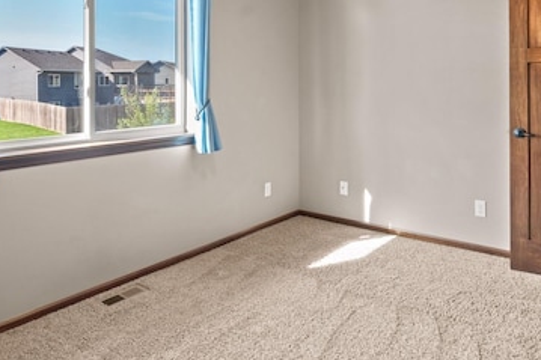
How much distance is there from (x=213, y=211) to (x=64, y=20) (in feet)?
5.79

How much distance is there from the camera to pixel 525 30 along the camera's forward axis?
10.2 feet

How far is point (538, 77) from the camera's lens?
3124 mm

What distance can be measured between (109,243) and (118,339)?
779mm

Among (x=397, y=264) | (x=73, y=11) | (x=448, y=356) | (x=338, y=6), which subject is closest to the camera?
(x=448, y=356)

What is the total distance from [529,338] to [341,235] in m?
1.92

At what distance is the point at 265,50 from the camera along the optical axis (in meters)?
4.28

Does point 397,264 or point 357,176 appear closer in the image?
point 397,264

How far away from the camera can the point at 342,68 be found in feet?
14.4

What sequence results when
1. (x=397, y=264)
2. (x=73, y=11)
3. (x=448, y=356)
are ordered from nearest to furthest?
(x=448, y=356) → (x=73, y=11) → (x=397, y=264)

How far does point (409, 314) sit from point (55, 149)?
2214mm

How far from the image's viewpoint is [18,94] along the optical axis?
281 centimetres

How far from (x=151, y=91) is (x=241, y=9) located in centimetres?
108

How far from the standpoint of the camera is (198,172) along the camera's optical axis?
150 inches

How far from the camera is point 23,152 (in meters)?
2.79

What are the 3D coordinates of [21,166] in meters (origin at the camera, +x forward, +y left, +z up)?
(2.76, 1.34, 0.08)

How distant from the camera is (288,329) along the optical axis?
8.86 feet

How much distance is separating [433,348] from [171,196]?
2034 millimetres

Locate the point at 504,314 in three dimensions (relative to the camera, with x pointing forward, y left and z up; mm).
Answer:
(2775, -1305, -739)

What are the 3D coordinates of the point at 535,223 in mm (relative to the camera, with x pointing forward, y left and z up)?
(3278, -1788, -288)

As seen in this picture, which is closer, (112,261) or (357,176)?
(112,261)

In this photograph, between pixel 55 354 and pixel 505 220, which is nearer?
pixel 55 354

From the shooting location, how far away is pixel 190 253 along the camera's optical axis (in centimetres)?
382
